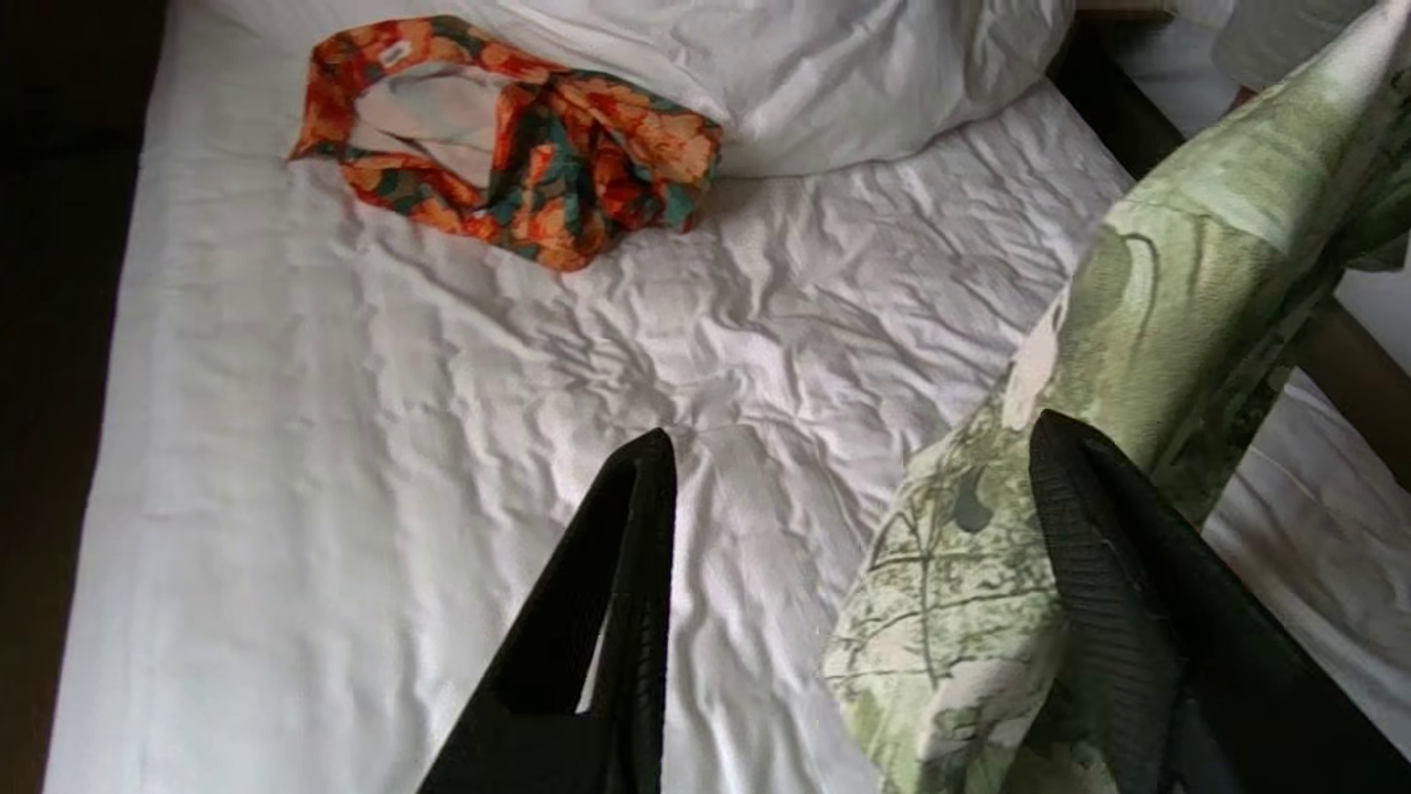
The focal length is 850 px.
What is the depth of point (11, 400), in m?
1.356
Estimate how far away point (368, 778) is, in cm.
55.7
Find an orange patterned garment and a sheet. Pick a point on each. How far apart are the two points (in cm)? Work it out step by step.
Orange patterned garment: at (508, 147), depth ≈ 83.7 cm
Sheet: at (380, 388), depth ≈ 75.2 cm
Gap in the image plane ≈ 26.3 cm
Depth gap = 83.7 - 75.2 = 8.5 cm
Total distance = √(gap in the image plane² + depth gap²) = √(26.3² + 8.5²) = 27.6 cm
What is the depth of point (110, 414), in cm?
71.6
